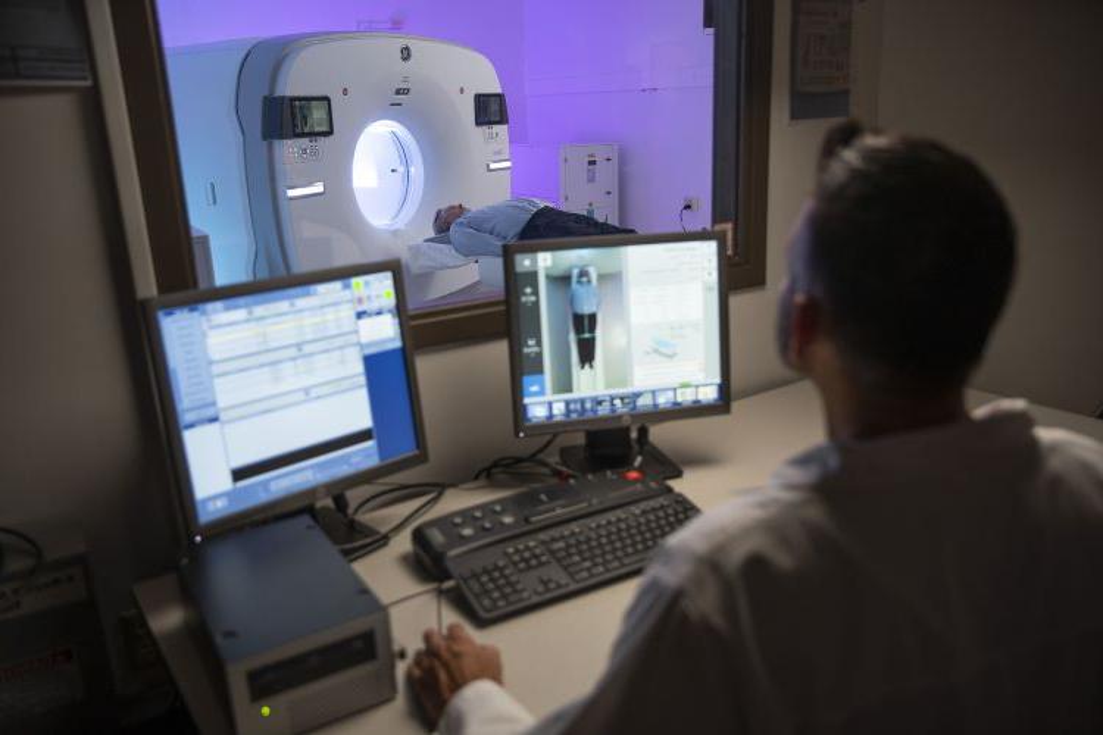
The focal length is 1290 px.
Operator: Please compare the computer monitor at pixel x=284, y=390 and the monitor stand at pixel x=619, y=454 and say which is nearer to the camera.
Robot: the computer monitor
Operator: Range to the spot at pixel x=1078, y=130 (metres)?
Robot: about 3.11 meters
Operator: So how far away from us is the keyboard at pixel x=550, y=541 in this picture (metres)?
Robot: about 1.97 meters
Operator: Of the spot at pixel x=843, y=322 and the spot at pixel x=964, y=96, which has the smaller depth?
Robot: the spot at pixel x=843, y=322
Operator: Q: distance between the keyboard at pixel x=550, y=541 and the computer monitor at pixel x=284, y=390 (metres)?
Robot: about 0.46 meters
